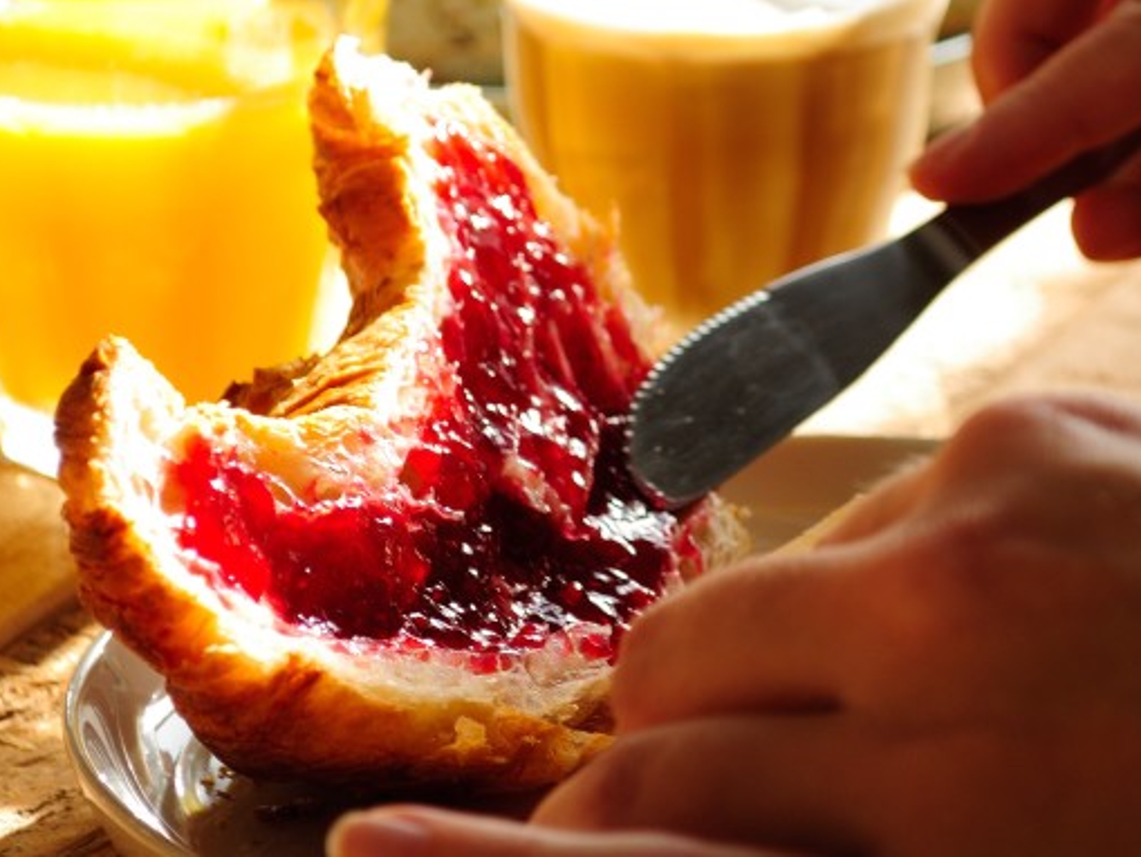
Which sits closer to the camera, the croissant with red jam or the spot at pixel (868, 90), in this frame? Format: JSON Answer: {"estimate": "croissant with red jam"}
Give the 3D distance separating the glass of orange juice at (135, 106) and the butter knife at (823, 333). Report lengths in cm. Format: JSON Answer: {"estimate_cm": 11.8}
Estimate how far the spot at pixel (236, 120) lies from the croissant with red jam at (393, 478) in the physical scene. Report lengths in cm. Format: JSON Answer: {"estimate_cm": 9.9}
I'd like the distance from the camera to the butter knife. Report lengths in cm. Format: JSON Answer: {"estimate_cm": 53.8}
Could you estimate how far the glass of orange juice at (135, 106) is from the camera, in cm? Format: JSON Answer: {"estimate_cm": 56.8}
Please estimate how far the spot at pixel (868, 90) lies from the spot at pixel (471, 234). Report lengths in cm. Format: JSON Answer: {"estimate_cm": 12.4}
